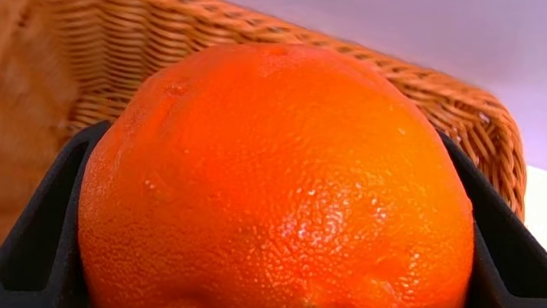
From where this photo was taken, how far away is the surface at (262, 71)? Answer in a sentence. The surface at (262, 71) sits about 8.2 cm away.
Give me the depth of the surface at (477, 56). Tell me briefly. Roughly 28.4 cm from the viewpoint.
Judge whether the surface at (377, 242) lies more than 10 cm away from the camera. No
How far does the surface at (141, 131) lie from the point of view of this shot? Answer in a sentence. The camera is 7.8 cm from the surface at (141, 131).
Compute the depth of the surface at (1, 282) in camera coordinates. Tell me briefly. Close to 7.5 cm.
